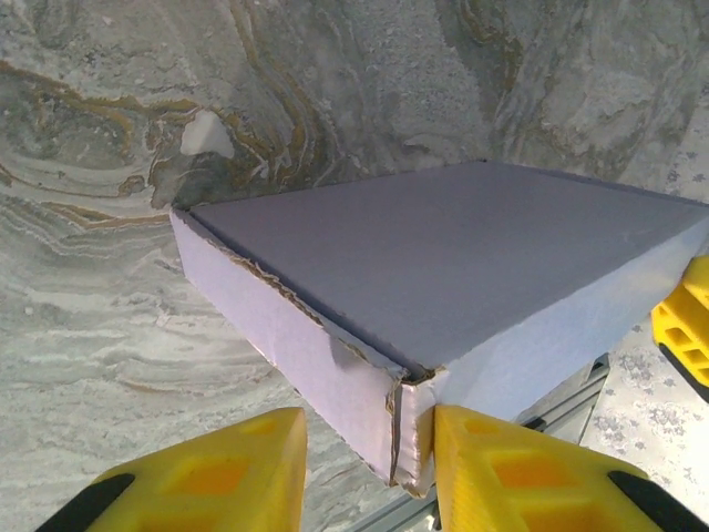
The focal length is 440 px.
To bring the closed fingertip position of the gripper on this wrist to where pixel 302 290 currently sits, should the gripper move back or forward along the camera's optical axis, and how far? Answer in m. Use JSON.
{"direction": "forward", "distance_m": 0.019}

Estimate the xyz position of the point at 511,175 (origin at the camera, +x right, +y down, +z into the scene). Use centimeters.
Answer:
(8.4, -5.0, 24.0)

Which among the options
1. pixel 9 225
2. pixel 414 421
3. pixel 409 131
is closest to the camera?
pixel 414 421

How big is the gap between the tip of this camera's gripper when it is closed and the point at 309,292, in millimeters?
37

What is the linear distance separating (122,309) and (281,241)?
81mm

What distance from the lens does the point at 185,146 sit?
6.56 inches

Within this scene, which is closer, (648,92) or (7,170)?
(7,170)

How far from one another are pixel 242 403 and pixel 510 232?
163 mm

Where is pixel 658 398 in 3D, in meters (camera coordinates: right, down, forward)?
(0.450, 0.198, 0.648)

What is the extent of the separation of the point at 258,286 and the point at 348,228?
0.153ft

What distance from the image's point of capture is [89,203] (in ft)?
0.50

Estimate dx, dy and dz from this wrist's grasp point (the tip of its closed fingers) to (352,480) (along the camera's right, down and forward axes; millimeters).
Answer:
(-7, 127, 235)

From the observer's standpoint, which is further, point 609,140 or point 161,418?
point 609,140

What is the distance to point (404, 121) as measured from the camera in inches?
9.16

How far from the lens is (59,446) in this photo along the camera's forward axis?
0.18 metres

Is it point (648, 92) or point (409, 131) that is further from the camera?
point (648, 92)

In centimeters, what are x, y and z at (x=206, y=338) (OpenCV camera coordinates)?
(-7.2, 3.4, 20.3)

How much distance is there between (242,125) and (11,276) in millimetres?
98

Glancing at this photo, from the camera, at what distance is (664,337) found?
217mm

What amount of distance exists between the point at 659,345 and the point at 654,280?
8.0cm

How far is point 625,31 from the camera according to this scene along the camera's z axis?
0.35 metres

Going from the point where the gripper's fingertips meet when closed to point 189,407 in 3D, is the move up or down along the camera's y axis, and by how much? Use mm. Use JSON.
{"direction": "down", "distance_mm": 34}

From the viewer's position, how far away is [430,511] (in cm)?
44.2

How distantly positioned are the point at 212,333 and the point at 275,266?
0.10 meters

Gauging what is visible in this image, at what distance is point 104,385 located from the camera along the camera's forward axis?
180 mm

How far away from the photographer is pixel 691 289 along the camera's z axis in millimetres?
189

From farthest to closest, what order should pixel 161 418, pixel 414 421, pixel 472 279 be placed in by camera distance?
pixel 161 418
pixel 472 279
pixel 414 421
